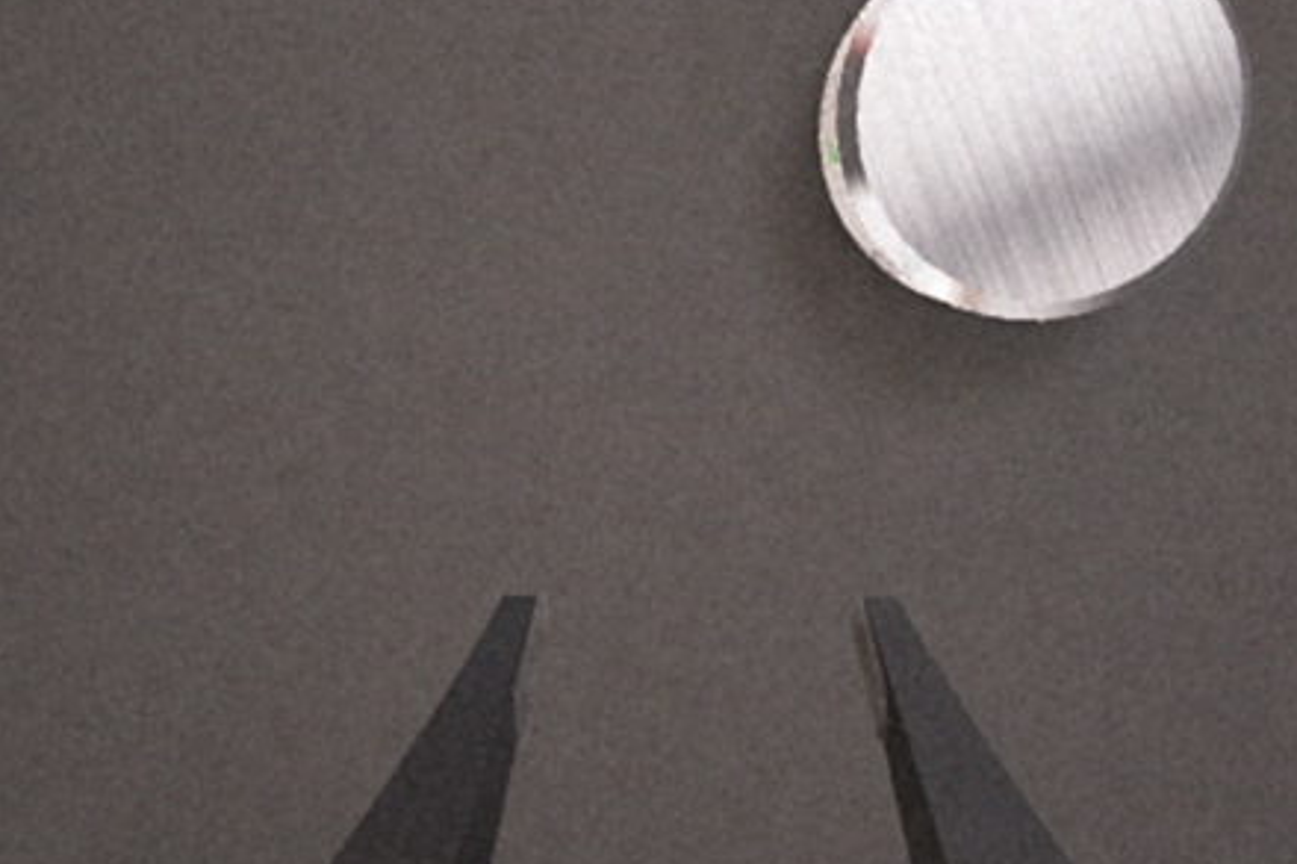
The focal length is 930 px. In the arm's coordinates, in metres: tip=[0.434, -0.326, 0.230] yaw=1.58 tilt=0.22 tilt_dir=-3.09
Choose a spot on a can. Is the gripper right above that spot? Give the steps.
Can: at (1039, 110)
Spot straight below the gripper: (704, 371)
Gap right in the picture ~ 0.068 m
Gap up in the picture ~ 0.059 m
Picture right, in the arm's axes = (cos(yaw), sin(yaw)) = (cos(1.58), sin(1.58)) = (-0.009, 1.000)
Picture up, in the arm's axes = (-sin(yaw), cos(yaw)) = (-1.000, -0.009)
Move = gap right * picture right + gap up * picture up = 0.068 * (-0.009, 1.000) + 0.059 * (-1.000, -0.009) = (-0.060, 0.067) m
New position = tip + move = (0.434, -0.326) + (-0.060, 0.067) = (0.374, -0.259) m
Distance to move = sqrt((-0.060)**2 + 0.067**2) = 0.090 m
Lined up (within 0.02 m)? 0.090 >= 0.02, so no
